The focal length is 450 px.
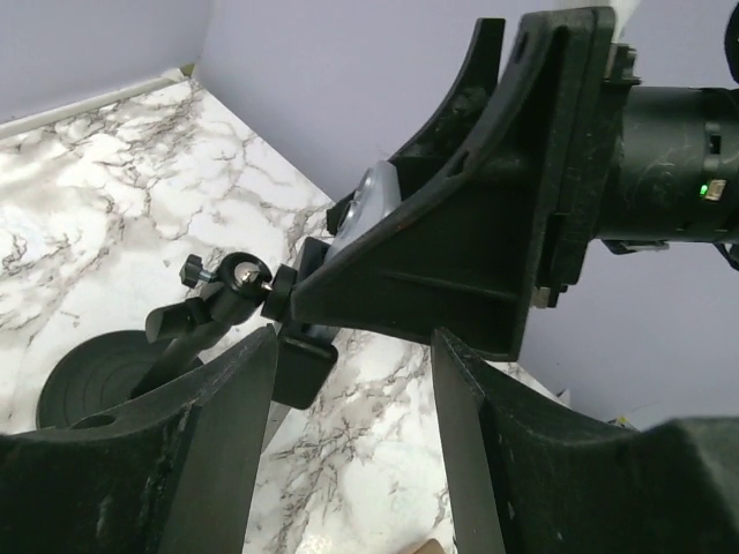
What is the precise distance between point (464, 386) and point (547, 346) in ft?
1.857

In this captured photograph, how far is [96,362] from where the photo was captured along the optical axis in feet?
1.005

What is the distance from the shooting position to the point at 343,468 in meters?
0.382

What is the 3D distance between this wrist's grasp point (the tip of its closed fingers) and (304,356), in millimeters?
33

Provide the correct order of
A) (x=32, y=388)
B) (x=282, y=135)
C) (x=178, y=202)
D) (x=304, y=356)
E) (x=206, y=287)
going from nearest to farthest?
(x=304, y=356) < (x=206, y=287) < (x=32, y=388) < (x=178, y=202) < (x=282, y=135)

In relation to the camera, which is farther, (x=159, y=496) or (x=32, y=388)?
(x=32, y=388)

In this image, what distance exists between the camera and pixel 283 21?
1.654 ft

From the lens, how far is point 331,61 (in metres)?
0.509

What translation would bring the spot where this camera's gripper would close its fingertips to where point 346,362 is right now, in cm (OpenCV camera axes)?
(-1.9, 6.0, 29.3)

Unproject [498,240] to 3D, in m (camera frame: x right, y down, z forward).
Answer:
(0.039, -0.013, 0.141)

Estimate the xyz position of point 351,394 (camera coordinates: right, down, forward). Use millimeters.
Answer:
(-20, 105, 426)

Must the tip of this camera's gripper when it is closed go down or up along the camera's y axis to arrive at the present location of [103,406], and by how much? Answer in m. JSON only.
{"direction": "down", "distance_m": 0.063}

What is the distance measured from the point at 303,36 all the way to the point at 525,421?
53.7cm

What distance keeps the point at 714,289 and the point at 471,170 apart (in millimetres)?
505

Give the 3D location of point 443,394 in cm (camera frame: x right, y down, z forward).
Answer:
(1.9, 3.0, 12.3)

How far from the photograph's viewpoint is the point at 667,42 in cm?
38.7

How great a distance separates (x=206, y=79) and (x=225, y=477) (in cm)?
59.5

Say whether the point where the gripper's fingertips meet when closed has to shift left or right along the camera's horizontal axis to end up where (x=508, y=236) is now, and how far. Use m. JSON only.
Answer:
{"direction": "right", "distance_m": 0.049}

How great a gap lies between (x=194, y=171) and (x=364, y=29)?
9.20 inches

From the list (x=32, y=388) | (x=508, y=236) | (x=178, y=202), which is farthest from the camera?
(x=178, y=202)

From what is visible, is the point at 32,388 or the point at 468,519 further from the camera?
the point at 32,388

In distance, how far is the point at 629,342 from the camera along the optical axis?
56.5cm

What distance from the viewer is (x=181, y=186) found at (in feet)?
1.472

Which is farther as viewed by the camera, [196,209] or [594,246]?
[594,246]

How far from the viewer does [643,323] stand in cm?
54.4

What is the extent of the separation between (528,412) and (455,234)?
0.074 m

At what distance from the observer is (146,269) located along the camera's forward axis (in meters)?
0.381
